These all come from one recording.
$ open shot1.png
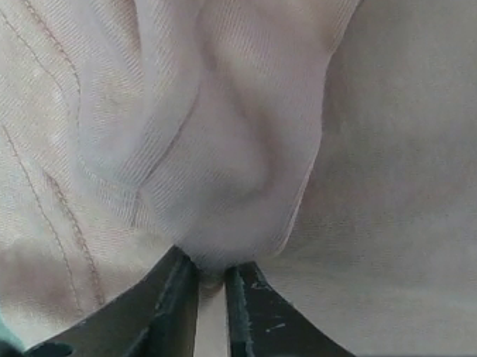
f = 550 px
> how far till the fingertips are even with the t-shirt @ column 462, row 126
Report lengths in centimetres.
1.6 cm
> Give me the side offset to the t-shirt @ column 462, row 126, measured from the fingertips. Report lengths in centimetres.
right: 6.1 cm
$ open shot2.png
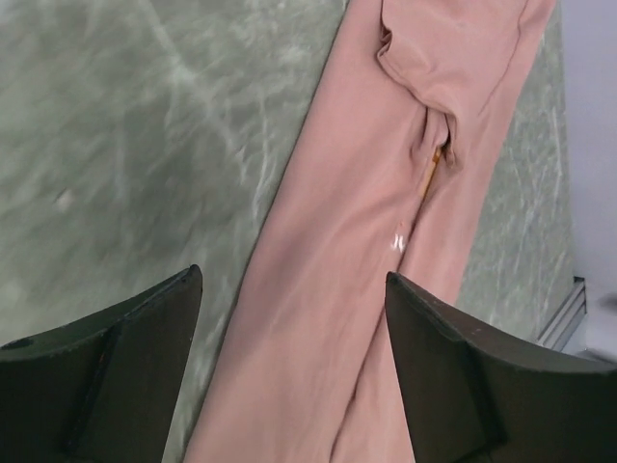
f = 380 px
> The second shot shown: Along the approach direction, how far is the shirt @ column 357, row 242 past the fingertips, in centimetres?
9.7 cm
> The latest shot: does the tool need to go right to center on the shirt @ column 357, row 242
yes
